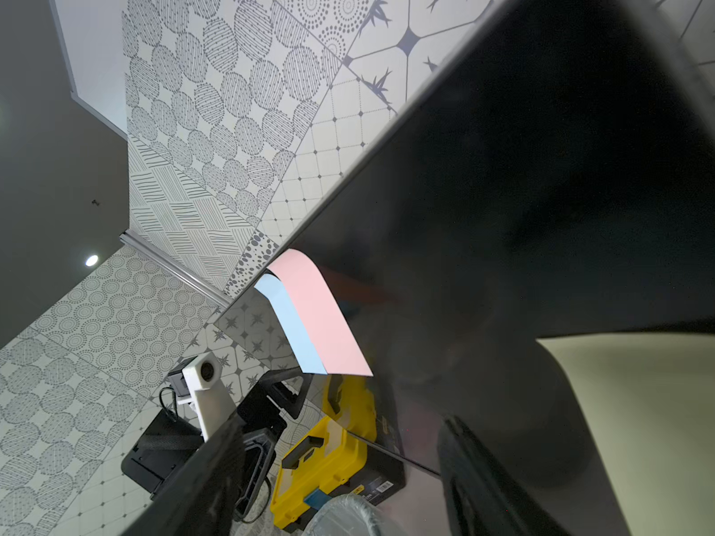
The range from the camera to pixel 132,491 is 70.7 centimetres.
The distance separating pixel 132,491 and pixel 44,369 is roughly 35.7 centimetres.
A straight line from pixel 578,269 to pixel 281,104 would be 49.7 centimetres long.
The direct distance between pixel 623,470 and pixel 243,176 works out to 64.3 centimetres.
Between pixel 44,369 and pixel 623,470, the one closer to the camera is pixel 623,470.
